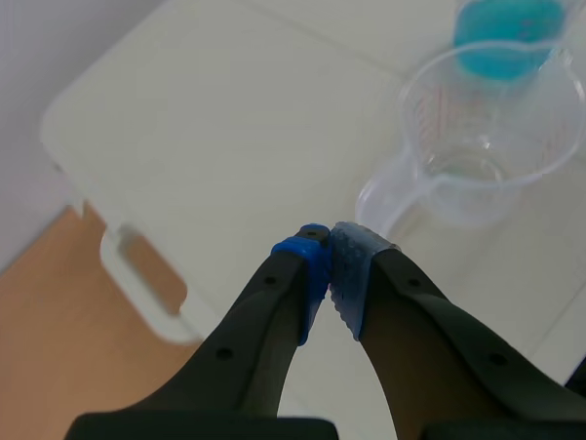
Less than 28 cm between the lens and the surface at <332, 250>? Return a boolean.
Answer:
True
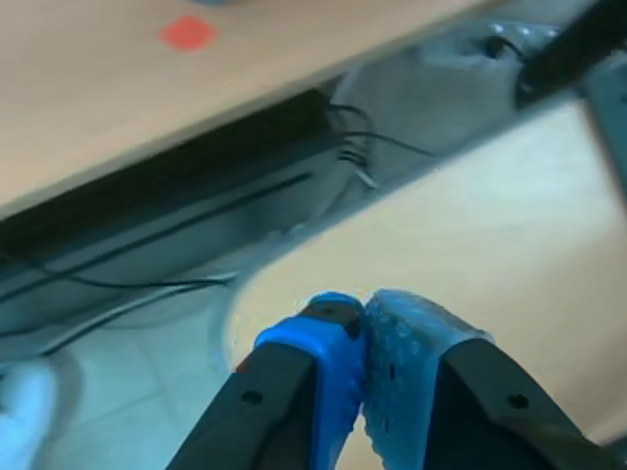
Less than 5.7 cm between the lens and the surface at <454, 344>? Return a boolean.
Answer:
False
